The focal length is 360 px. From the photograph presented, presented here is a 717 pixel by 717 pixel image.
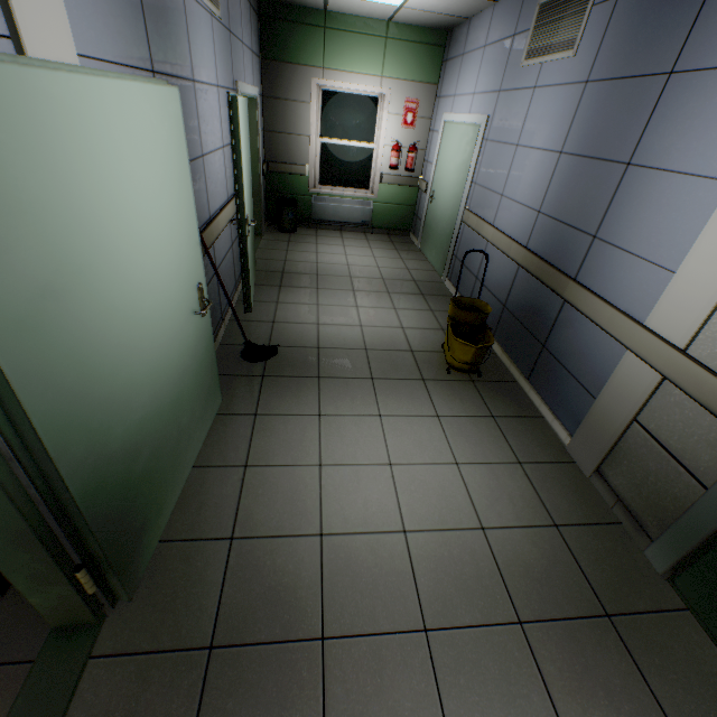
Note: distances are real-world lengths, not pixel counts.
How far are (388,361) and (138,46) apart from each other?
9.26 ft

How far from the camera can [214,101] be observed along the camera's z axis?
3215 mm

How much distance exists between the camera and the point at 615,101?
2.55 metres

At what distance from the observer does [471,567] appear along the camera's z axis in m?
2.03

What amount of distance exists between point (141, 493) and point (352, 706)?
4.30 feet

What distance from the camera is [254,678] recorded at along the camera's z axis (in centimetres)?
154

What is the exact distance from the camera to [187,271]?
79.5 inches

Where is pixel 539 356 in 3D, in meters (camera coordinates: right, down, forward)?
(1.66, -0.02, 3.29)

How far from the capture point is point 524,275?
11.7ft

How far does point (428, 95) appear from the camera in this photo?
20.7 ft

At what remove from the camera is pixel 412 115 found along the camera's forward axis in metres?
6.43

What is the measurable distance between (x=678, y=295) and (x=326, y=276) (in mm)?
4110

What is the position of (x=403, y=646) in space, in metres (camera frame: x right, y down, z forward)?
(0.21, 1.36, 1.69)

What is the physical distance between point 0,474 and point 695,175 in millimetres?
3372

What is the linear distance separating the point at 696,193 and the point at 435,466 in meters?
2.24

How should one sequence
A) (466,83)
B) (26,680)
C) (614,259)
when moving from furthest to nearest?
(466,83) → (614,259) → (26,680)

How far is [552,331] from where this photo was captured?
3125mm

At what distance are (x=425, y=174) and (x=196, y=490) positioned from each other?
263 inches

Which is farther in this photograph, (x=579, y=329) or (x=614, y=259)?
(x=579, y=329)

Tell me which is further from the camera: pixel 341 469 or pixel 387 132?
pixel 387 132

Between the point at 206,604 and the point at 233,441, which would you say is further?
the point at 233,441

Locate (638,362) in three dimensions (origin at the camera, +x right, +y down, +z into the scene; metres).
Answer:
(1.78, 0.02, 2.28)

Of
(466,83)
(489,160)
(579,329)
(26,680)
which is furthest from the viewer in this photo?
(466,83)
